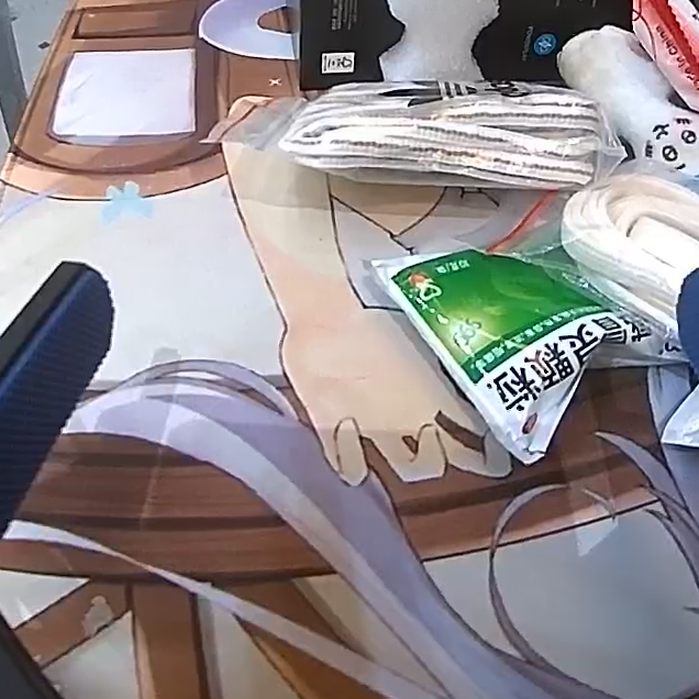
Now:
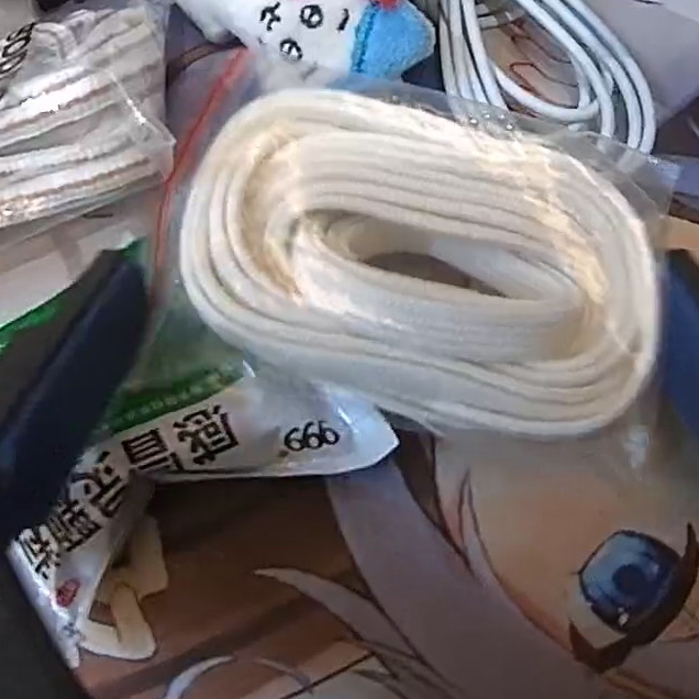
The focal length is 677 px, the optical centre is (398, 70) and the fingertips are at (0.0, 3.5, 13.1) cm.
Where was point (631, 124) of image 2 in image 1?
out of view
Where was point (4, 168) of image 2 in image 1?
[503, 137]
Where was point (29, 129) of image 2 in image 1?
[532, 120]
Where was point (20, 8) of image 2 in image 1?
[476, 70]
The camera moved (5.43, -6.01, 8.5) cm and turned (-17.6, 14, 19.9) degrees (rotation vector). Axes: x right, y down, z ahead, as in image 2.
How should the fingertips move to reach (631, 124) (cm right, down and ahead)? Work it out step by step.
Same point in image 1: out of view, so can't triangulate
Depth ≈ 14.3 cm
Right of the camera ≈ 5.1 cm
Down from the camera ≈ 1.2 cm
From the fingertips = (right, down, depth) − fingertips = (5.1, 1.2, 14.3) − (0.0, 3.5, 13.1) = (5.1, -2.3, 1.2) cm
Between the fingers? no
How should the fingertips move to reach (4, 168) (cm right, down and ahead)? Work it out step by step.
Same point in image 1: (503, 137)
Lens distortion: too large to triangulate
Depth ≈ 11.4 cm
Right of the camera ≈ -7.6 cm
Down from the camera ≈ 1.9 cm
From the fingertips = (right, down, depth) − fingertips = (-7.6, 1.9, 11.4) − (0.0, 3.5, 13.1) = (-7.6, -1.6, -1.7) cm
Between the fingers? no
